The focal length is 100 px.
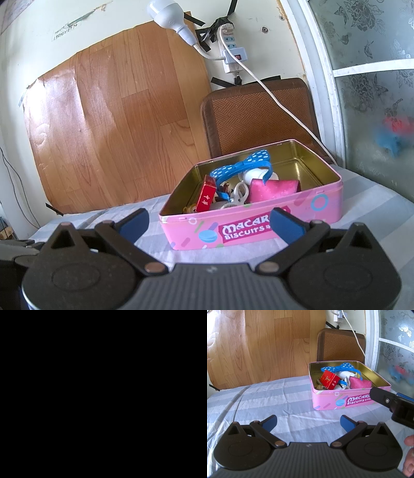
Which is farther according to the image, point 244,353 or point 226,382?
point 226,382

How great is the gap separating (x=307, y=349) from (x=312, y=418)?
37.9 cm

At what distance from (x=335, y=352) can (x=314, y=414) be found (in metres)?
0.401

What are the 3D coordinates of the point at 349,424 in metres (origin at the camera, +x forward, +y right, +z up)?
(0.107, 0.051, -0.039)

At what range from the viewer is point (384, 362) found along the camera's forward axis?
48.2 cm

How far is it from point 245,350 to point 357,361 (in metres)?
0.616

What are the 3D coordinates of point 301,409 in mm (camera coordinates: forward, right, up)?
(298, -19, -51)

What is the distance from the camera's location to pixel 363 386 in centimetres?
32.3

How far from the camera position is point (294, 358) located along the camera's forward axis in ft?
1.629

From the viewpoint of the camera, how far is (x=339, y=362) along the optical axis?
1.667 feet

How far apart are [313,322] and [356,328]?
314mm

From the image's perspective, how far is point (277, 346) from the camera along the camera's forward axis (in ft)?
1.399

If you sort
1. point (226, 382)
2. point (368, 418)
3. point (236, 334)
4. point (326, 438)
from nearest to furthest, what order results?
point (326, 438)
point (368, 418)
point (236, 334)
point (226, 382)

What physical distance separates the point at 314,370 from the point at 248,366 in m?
0.362

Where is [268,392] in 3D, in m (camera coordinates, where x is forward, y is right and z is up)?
(0.403, -0.175, 0.004)

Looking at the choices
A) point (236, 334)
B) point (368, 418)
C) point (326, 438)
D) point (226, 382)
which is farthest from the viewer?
point (226, 382)

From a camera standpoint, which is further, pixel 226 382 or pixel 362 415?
pixel 226 382

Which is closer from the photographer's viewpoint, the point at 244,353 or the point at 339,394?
the point at 339,394

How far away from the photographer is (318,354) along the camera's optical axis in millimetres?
500

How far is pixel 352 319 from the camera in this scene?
1.424 ft

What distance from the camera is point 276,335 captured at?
38.8 centimetres

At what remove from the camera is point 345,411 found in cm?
27.8

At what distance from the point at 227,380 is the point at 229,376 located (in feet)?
0.103
